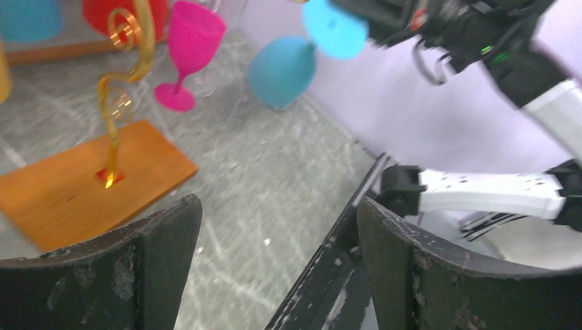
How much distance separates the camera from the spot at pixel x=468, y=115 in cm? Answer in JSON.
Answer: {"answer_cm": 67.4}
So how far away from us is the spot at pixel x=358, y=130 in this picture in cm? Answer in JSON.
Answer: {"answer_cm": 83.0}
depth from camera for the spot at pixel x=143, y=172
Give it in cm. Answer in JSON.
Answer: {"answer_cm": 40.8}
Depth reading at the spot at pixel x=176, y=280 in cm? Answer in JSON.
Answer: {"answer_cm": 11.7}
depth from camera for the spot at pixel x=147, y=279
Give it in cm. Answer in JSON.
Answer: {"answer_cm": 9.4}
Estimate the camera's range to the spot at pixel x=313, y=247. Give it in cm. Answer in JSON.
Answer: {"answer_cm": 50.3}
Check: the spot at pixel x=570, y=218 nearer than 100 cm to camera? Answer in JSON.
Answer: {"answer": true}
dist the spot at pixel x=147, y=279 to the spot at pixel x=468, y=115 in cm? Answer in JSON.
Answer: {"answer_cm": 75.3}
